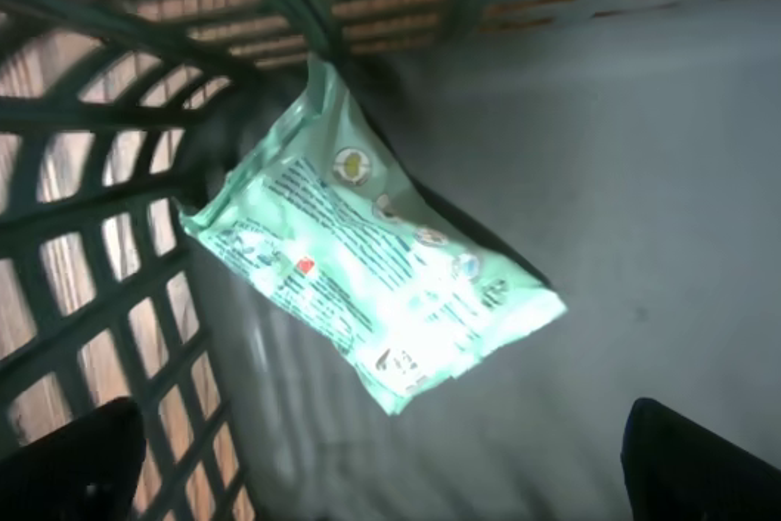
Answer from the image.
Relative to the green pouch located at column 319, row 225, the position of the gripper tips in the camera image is lower.
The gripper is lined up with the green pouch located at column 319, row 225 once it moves 1.8 centimetres to the left and 1.0 centimetres up.
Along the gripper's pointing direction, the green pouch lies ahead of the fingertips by 8.2 centimetres.
